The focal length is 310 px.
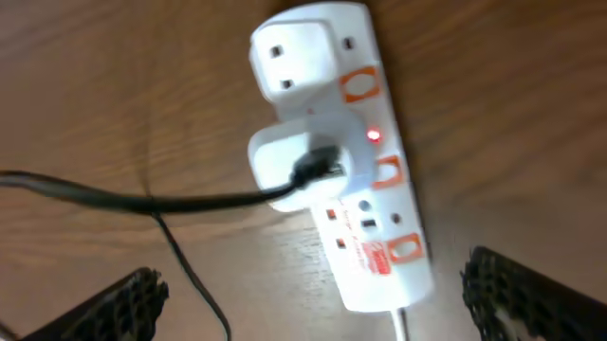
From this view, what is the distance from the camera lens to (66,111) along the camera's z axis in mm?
265

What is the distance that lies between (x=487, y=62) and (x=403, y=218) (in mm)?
103

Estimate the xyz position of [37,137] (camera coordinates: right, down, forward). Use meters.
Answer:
(-0.246, -0.029, 0.284)

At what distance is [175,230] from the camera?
277mm

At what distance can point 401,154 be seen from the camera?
0.607ft

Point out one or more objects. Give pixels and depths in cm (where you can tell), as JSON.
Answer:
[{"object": "small red light", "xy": [373, 135]}, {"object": "white plug block", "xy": [285, 156], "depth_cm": 16.1}]

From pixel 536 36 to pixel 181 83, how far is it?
0.225 metres

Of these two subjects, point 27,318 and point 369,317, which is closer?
point 369,317

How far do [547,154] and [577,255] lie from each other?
0.072 m

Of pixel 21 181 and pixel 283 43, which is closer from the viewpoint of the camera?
pixel 283 43

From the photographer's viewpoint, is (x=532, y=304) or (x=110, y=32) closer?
(x=532, y=304)

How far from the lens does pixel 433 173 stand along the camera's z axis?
20.2 cm

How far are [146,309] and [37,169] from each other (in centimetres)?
30.7

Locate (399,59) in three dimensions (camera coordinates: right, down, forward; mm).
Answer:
(60, -66, 184)

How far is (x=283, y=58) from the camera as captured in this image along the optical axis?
0.565 ft

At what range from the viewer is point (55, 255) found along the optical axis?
0.336 metres

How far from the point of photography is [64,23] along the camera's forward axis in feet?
0.776

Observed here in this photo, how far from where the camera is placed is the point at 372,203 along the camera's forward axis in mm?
191
